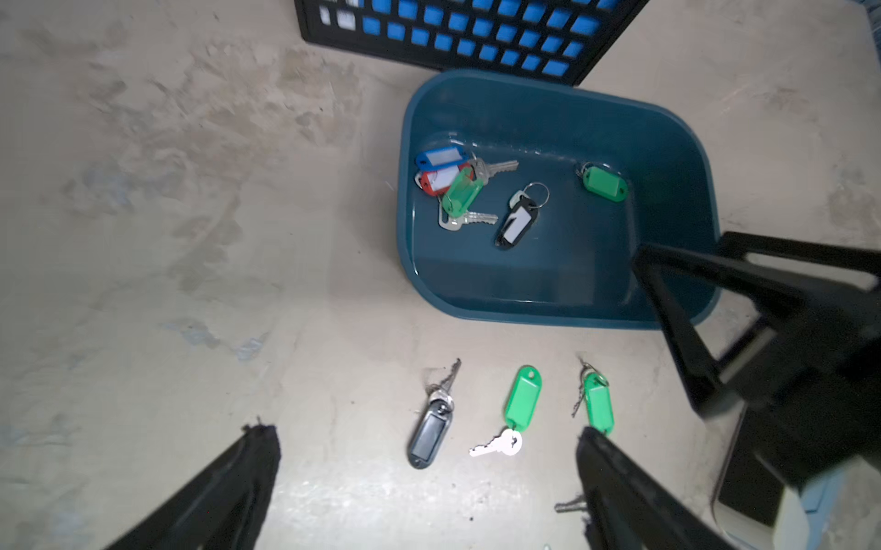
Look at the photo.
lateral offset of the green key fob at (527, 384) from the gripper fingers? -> right: 0.081 metres
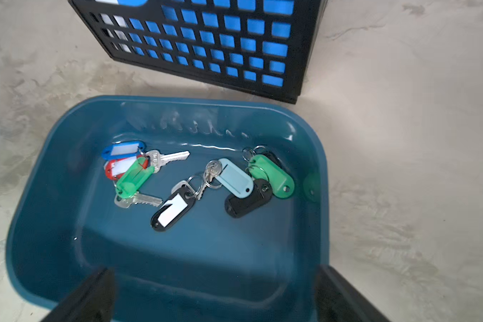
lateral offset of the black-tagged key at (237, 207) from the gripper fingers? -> right: 0.022 metres
